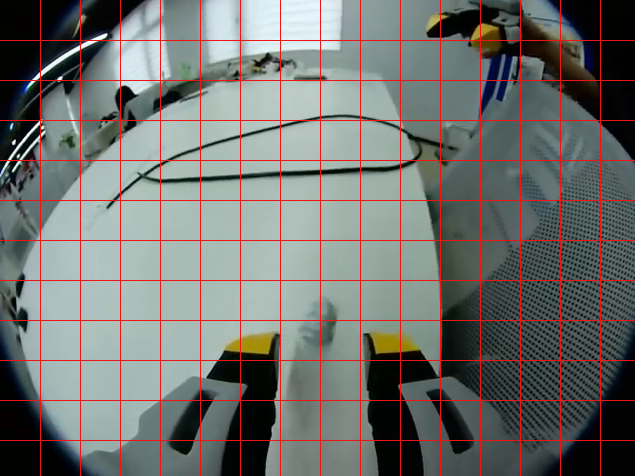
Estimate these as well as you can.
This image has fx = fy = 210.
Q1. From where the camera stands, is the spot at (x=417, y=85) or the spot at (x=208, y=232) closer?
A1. spot at (x=208, y=232)

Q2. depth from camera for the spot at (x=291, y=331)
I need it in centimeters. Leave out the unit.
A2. 15.2

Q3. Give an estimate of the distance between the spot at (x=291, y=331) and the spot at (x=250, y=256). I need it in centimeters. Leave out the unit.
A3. 8.2

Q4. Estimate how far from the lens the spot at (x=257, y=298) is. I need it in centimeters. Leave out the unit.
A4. 16.9

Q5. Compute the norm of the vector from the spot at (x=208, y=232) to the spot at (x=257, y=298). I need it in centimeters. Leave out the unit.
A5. 10.1

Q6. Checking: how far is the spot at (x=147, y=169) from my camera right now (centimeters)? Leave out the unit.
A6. 31.2

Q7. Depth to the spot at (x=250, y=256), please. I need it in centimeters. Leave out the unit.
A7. 19.3

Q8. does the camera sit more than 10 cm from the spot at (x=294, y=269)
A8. Yes.

